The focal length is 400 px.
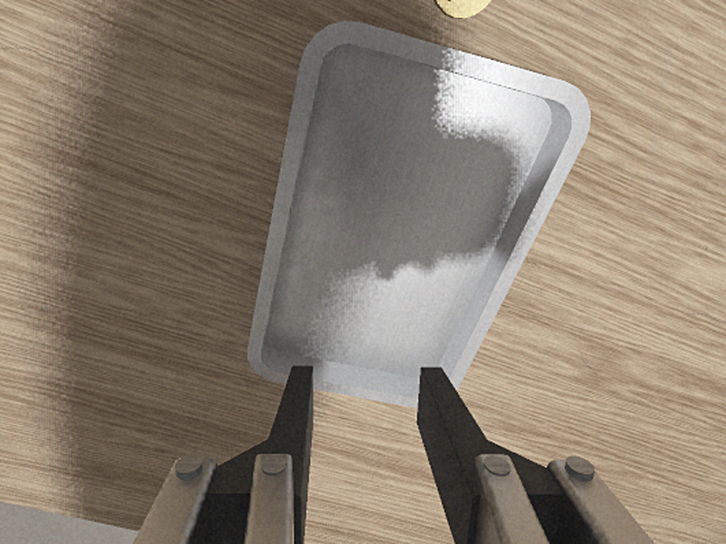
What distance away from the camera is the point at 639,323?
21.8 centimetres

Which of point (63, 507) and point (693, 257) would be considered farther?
point (63, 507)

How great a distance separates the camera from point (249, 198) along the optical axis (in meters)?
0.174

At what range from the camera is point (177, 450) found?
0.250 m

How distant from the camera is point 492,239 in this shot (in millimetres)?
187

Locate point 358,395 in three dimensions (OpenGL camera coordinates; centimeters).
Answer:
(-0.3, -6.3, -20.9)

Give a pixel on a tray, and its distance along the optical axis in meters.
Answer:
(404, 208), 0.177 meters

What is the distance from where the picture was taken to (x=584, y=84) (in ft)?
0.524

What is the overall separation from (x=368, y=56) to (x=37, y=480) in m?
0.328

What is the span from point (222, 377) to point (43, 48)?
17.0 centimetres

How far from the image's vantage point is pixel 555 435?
0.257m

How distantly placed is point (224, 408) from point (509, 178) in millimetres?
196

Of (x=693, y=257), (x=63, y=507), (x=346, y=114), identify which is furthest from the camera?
(x=63, y=507)

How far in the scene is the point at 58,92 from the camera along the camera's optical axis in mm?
149

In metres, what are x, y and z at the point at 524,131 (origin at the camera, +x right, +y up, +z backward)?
(0.064, 0.056, -0.164)

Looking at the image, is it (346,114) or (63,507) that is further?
(63,507)

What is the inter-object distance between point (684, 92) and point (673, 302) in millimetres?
103

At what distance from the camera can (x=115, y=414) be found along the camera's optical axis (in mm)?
233
